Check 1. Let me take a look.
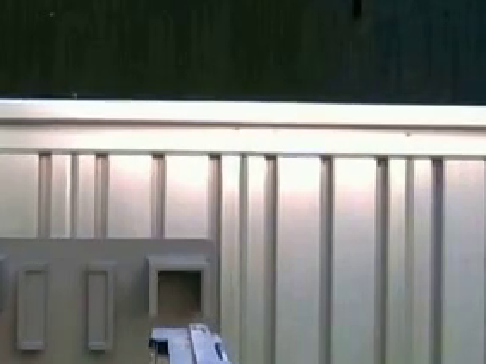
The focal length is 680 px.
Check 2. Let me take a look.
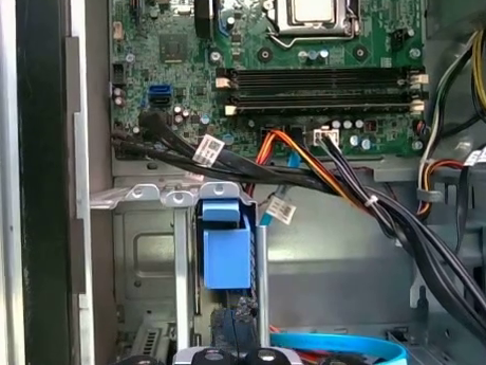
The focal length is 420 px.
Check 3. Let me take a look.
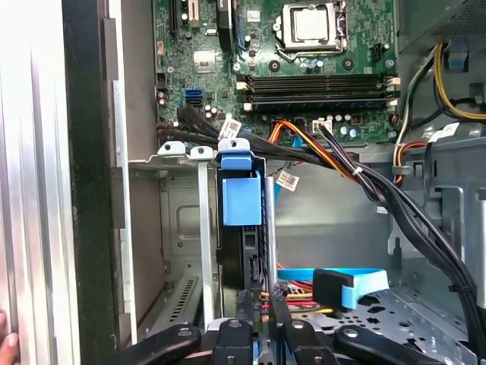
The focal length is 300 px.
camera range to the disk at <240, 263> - 173 mm
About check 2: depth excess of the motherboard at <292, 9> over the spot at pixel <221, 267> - 134 mm
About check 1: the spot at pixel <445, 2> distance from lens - 1380 mm
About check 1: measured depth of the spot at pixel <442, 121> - 504 mm
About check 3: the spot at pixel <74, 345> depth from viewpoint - 323 mm
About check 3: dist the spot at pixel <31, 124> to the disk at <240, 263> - 289 mm
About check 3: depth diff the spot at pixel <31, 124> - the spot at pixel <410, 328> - 93 mm
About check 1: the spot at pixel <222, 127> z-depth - 484 mm
